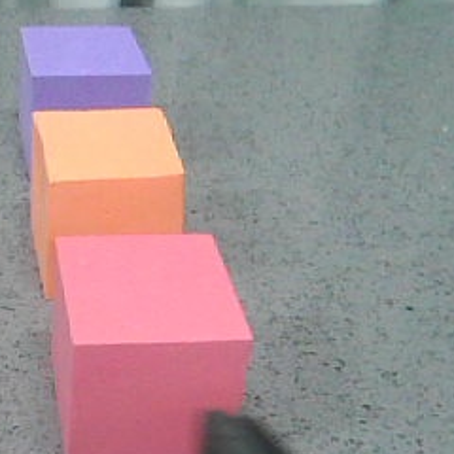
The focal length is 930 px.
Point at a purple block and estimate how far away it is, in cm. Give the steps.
Pixel: (76, 65)
Endpoints: (21, 101), (152, 101)
Size in the image = 152 - 21 = 131 px
Real size ≈ 6.6 cm
Distance from the camera = focal length * real size / size in the image = 930 * 6.6 / 131 = 46.9 cm
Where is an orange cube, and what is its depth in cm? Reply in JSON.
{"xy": [104, 163], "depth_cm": 38.3}
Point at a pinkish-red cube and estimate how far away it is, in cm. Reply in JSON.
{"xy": [152, 330], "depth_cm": 30.2}
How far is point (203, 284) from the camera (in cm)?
32.3
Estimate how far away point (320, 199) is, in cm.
48.5
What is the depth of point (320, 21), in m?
0.681
